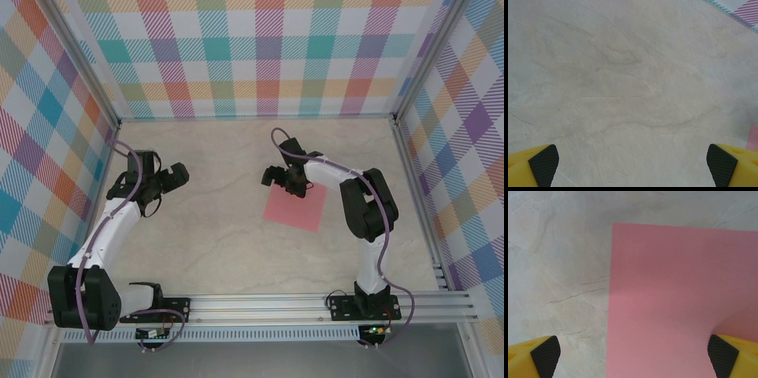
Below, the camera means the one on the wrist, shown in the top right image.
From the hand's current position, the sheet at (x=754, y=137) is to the right.
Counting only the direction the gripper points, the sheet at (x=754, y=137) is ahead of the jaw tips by 20 centimetres.
